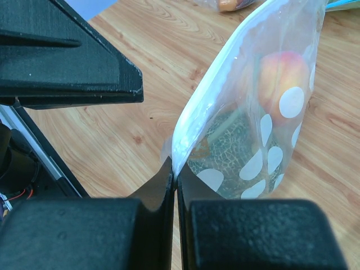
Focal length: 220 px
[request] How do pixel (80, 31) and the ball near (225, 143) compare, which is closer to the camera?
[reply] Pixel (80, 31).
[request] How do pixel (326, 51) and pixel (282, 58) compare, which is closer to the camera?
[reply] Pixel (282, 58).
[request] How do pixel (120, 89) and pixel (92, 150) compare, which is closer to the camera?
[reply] Pixel (120, 89).
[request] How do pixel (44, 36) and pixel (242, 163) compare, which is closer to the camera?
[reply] Pixel (44, 36).
